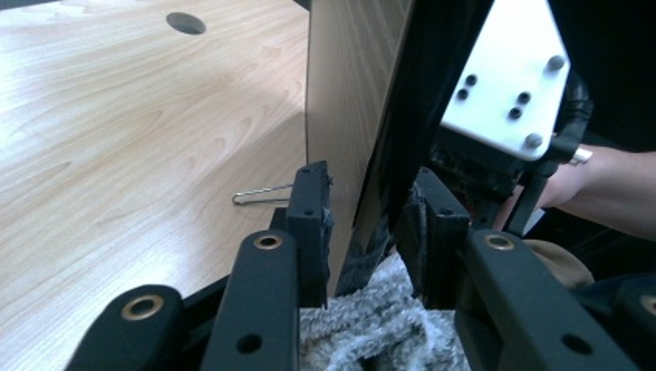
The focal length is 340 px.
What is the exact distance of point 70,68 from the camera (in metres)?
0.322

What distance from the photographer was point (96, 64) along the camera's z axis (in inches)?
13.33

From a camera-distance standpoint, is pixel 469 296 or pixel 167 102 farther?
pixel 167 102

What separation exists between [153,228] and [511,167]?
24.9cm

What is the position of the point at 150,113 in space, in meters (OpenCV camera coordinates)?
(-0.174, -0.071, 0.328)

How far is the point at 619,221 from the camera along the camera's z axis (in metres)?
0.273

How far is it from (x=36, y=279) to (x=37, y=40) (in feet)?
0.824

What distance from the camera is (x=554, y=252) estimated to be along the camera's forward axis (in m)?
0.447

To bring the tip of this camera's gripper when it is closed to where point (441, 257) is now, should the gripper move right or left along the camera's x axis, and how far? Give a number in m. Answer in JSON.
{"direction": "right", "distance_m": 0.017}

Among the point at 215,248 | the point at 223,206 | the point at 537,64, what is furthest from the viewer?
the point at 223,206

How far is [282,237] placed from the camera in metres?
0.074

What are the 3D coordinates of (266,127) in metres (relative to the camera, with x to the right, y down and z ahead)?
(-0.070, -0.066, 0.382)

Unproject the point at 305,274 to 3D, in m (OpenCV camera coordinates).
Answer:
(-0.005, 0.021, 0.079)

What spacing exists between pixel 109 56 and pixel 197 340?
393 mm

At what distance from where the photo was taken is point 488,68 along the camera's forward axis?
0.134m

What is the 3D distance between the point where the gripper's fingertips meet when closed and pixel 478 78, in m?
0.071

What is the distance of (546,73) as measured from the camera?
130 millimetres

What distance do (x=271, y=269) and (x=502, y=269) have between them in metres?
0.044

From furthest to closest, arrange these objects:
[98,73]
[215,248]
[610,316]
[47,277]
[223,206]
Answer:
1. [98,73]
2. [223,206]
3. [215,248]
4. [47,277]
5. [610,316]

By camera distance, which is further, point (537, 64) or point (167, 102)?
point (167, 102)

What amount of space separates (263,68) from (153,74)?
139 millimetres

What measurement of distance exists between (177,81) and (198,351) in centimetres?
37.1

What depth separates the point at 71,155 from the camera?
0.888 feet

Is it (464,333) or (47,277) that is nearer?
(464,333)

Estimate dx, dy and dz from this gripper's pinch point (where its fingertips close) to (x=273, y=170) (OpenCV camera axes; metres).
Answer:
(-0.067, -0.017, 0.236)

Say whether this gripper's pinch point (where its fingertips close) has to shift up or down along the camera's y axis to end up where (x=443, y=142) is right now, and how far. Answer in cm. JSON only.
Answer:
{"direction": "up", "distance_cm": 2.1}

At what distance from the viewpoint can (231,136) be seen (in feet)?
1.155
